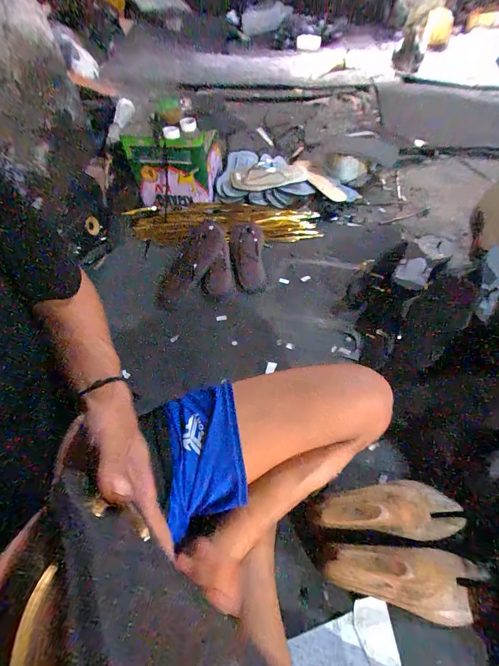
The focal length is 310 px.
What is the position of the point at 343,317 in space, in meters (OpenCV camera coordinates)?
(0.222, -0.035, 0.721)

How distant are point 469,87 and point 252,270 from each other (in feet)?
4.839

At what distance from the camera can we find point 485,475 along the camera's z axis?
1.583ft

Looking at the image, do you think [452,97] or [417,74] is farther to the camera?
[417,74]

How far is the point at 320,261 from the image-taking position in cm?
85.6

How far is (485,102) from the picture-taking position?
143.9cm

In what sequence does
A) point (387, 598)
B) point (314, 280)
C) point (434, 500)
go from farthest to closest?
1. point (314, 280)
2. point (434, 500)
3. point (387, 598)

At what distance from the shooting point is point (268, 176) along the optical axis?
954mm

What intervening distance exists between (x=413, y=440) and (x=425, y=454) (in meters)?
0.027

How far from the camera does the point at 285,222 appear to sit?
37.50 inches

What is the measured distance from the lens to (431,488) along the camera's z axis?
1.670ft

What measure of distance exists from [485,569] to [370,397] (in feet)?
1.064

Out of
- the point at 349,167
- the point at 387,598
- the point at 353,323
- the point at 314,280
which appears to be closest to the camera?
the point at 387,598

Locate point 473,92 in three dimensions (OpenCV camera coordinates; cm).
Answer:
(100.7, -108.4, 138.3)

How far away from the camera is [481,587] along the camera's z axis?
0.449m

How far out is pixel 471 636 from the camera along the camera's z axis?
0.431 metres

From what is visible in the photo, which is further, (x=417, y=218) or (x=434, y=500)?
(x=417, y=218)

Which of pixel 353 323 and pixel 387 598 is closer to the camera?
pixel 387 598

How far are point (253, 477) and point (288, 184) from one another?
865mm

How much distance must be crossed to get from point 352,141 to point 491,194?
57.3 cm

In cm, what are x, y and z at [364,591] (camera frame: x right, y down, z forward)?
(16.2, 36.6, 43.5)

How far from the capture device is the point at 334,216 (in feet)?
3.315

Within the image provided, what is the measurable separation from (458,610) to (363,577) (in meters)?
0.139
